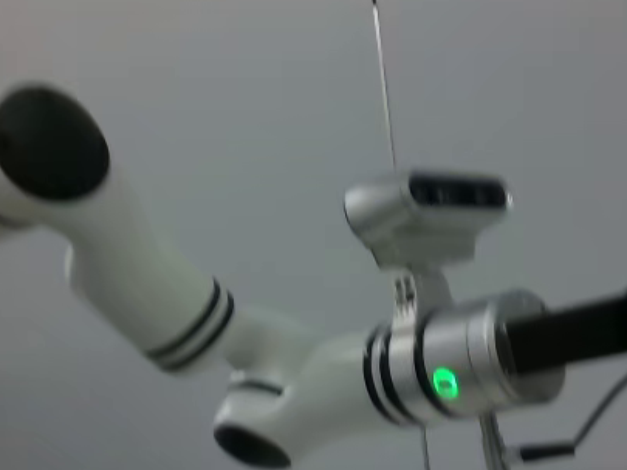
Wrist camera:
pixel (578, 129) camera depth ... 822 mm
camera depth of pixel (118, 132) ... 816 mm
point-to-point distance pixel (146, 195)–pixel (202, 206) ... 49 mm
